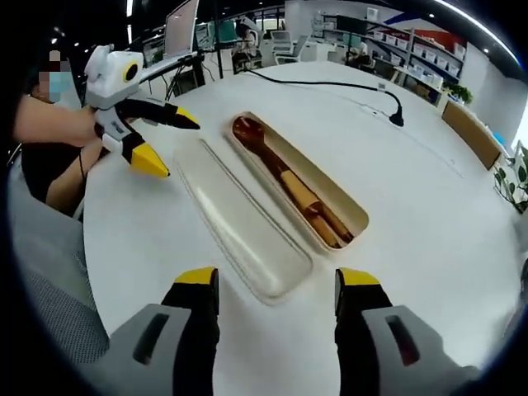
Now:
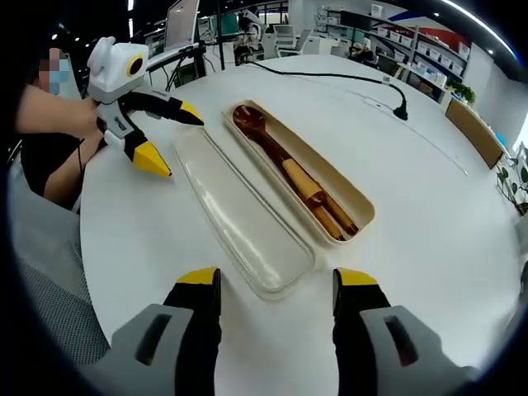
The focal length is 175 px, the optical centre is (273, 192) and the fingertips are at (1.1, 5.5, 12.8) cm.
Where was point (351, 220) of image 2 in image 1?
[347, 228]
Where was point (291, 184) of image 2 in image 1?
[289, 194]
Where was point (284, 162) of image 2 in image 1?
[282, 173]
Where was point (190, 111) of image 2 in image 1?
[185, 115]
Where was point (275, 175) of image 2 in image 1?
[273, 185]
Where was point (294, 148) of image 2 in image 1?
[293, 159]
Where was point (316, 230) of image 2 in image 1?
[313, 238]
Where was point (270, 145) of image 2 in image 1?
[268, 157]
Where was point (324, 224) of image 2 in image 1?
[320, 233]
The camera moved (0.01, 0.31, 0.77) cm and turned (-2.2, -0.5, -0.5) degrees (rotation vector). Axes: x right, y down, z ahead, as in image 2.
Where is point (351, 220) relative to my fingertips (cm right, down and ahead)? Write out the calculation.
Match in image 1: (347, 228)
Lens distortion: small
Corrected for the turn = (347, 228) rotated by (2.2, 0.5, 0.5) degrees = (348, 222)
Shift in x = 348 - 351 = -3 px, too small to triangulate
Depth ≈ 13.6 cm
Right of the camera ≈ 6.6 cm
Down from the camera ≈ 2.4 cm
Offset = (right, down, depth) - fingertips = (6.6, 2.4, 13.6) - (1.1, 5.5, 12.8) = (5.5, -3.1, 0.8) cm
Between the fingers? no
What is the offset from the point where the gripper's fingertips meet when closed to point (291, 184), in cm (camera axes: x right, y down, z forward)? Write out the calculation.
Match in image 1: (289, 194)
Lens distortion: small
Corrected for the turn = (289, 194) rotated by (2.2, 0.5, 0.5) degrees = (291, 187)
Shift in y = 187 - 184 = 3 px, too small to triangulate
Depth ≈ 15.6 cm
Right of the camera = (x - centre x) × depth / focal length = (291 - 273) × 15.6 / 175 = 1.6 cm
Down from the camera = (y - centre y) × depth / focal length = (184 - 192) × 15.6 / 175 = -0.7 cm
Offset = (right, down, depth) - fingertips = (1.6, -0.7, 15.6) - (1.1, 5.5, 12.8) = (0.5, -6.2, 2.8) cm
Between the fingers? no
